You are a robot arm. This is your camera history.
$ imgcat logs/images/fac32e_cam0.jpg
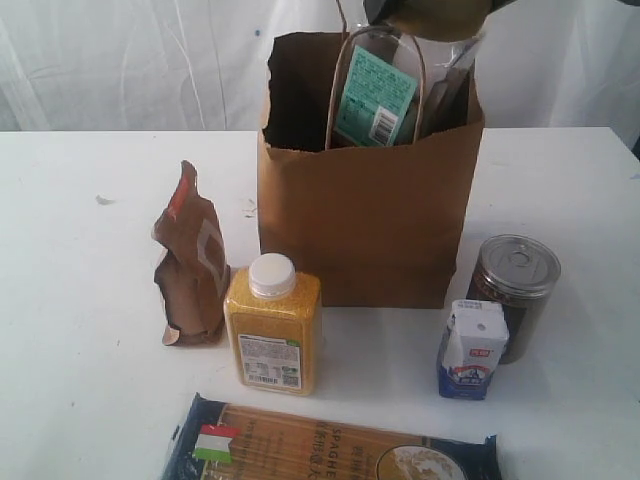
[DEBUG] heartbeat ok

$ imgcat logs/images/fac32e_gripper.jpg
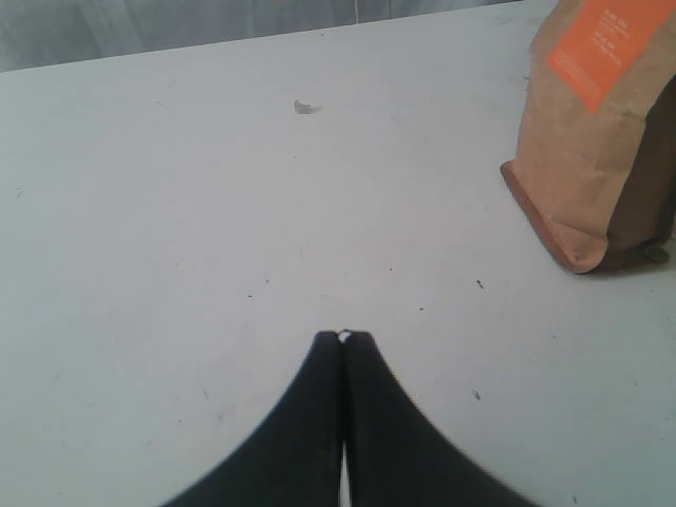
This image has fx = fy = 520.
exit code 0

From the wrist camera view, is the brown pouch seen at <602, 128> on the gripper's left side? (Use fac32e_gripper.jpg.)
no
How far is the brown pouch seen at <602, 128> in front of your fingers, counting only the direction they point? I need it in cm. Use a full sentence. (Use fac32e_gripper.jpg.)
Measured along the approach axis, the fingertips are short of the brown pouch seen at <602, 128> by 17.0 centimeters.
